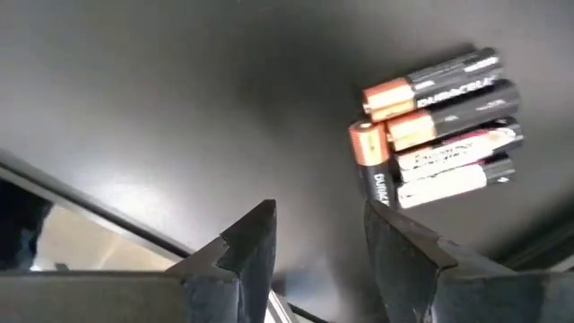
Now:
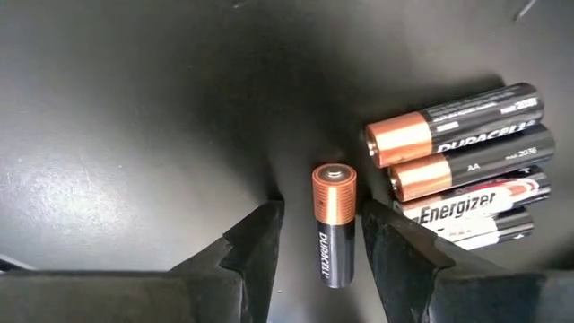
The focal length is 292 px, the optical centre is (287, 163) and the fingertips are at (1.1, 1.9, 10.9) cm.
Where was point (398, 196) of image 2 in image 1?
[393, 146]
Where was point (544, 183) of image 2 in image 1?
[519, 131]
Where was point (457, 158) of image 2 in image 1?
[439, 112]
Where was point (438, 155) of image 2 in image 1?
[421, 110]
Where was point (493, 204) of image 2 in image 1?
[476, 151]
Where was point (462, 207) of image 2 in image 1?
[449, 154]
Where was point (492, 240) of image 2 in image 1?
[482, 184]
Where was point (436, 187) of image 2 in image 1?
[424, 138]
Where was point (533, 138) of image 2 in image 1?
[500, 92]
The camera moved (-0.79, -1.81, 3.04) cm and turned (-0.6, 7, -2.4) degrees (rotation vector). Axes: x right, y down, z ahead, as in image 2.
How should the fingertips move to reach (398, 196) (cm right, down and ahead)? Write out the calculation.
Match in image 1: (393, 146)
Lens distortion: small
Corrected for the turn = (393, 146) rotated by (0.6, -7, 2.4) degrees = (355, 147)
Shift in y = 147 - 196 = -49 px
Pixels from centre = 147 - 163 = -16 px
Depth = (focal length × move down - pixels from centre × move ahead) / shift = (292 × (-1.81) - (-16) × 3.04) / (-49) = (-528.52 - (-48.64)) / (-49) = -479.88 / (-49) = 9.8 cm
Right of the camera = (x - centre x) × depth / focal length = (398 - 287) × 9.8 / 292 = 3.7 cm
Down from the camera = (y - centre y) × depth / focal length = (196 - 163) × 9.8 / 292 = 1.1 cm
From the fingertips = (right, down, depth) - fingertips = (3.7, 1.1, 9.8) - (1.1, 1.9, 10.9) = (2.6, -0.8, -1.1) cm
Between the fingers? maybe
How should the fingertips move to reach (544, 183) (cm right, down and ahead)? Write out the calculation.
Match in image 1: (519, 131)
Lens distortion: small
Corrected for the turn = (519, 131) rotated by (0.6, -7, 2.4) degrees = (467, 139)
Shift in x = 467 - 544 = -77 px
Pixels from centre = 467 - 287 = 180 px
Depth = (focal length × move right - pixels from centre × move ahead) / shift = (292 × (-0.79) - 180 × 3.04) / (-77) = (-230.68 - 547.2) / (-77) = -777.88 / (-77) = 10.1 cm
Right of the camera = (x - centre x) × depth / focal length = (544 - 287) × 10.1 / 292 = 8.9 cm
Down from the camera = (y - centre y) × depth / focal length = (183 - 163) × 10.1 / 292 = 0.7 cm
From the fingertips = (right, down, depth) - fingertips = (8.9, 0.7, 10.1) - (1.1, 1.9, 10.9) = (7.8, -1.2, -0.8) cm
Between the fingers? no
